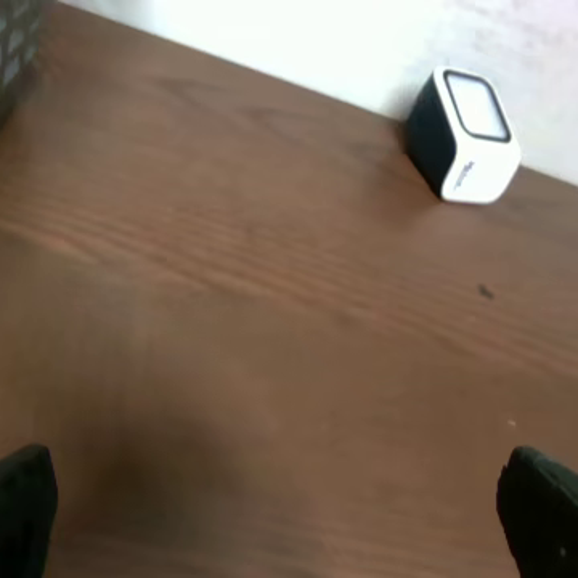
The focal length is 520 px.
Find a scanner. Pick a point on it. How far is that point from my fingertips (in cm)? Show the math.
Where the fingertips would meet: pixel (268, 474), depth ≈ 9.5 cm
Scanner: pixel (463, 135), depth ≈ 49.6 cm
Forward = object depth - fingertip depth = 49.6 - 9.5 = 40.1 cm
Right of the fingertips ≈ 18.1 cm
Down from the fingertips ≈ -18.0 cm
Distance = √(forward² + right² + down²) = √(40.1² + 18.1² + (-18.0)²) = 47.5 cm
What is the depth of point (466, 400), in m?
0.355
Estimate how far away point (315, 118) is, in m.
0.557
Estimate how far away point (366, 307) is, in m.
0.383
